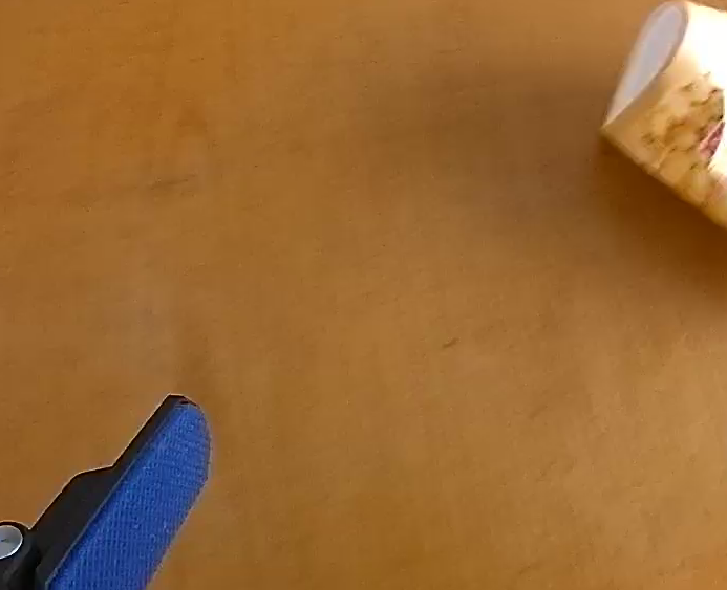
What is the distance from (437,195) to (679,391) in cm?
9.4

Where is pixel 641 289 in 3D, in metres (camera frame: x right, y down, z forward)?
(0.082, -0.001, 0.180)

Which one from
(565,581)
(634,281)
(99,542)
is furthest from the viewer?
(634,281)

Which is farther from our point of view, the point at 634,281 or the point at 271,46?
the point at 271,46

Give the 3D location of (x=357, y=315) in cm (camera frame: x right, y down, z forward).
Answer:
(-0.2, 0.6, 18.7)

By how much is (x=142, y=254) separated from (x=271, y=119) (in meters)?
0.06

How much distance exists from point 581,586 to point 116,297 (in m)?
0.16

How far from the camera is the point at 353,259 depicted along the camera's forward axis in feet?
0.63

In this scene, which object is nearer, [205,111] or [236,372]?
[236,372]

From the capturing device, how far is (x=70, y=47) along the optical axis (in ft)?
0.78

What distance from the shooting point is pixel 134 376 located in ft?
0.61

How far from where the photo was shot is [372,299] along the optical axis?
18.8cm

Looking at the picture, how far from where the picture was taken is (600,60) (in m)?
0.21

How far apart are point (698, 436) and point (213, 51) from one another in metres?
0.21

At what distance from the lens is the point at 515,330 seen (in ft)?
0.59

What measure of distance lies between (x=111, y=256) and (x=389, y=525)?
12.0 cm

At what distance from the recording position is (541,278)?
0.18 metres

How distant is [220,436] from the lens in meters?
0.18

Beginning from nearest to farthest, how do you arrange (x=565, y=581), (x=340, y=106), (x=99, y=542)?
(x=99, y=542)
(x=565, y=581)
(x=340, y=106)

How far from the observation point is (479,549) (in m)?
0.16

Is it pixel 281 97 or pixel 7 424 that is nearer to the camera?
pixel 7 424

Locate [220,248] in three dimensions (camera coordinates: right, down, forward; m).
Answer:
(-0.045, -0.014, 0.199)

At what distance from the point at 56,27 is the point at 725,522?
309 millimetres
